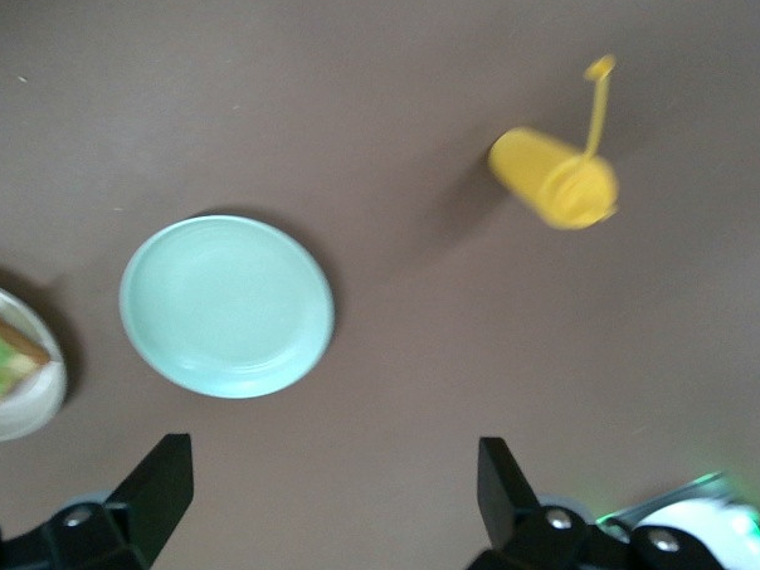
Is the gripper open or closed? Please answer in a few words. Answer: The gripper is open.
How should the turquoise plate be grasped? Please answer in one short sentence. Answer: Grip the plate by its rim and keep it level while lifting.
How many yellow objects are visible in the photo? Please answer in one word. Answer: One
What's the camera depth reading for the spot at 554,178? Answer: 32.3 cm
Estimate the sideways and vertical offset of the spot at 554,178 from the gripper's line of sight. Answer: right 13.3 cm, then up 10.2 cm
